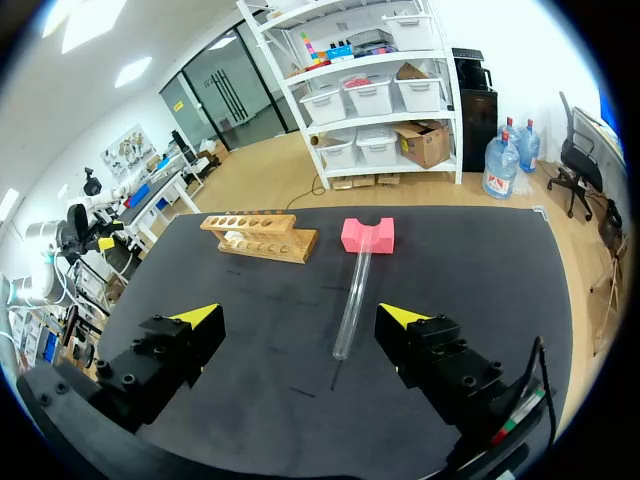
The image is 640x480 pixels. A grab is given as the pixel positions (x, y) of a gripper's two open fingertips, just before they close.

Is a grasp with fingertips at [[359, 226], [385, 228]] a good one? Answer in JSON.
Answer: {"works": false, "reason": "finger_hits_object"}

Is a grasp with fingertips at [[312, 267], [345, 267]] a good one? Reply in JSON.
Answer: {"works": false, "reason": "misses"}

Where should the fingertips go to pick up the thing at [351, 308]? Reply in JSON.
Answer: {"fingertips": [[352, 263], [375, 262]]}

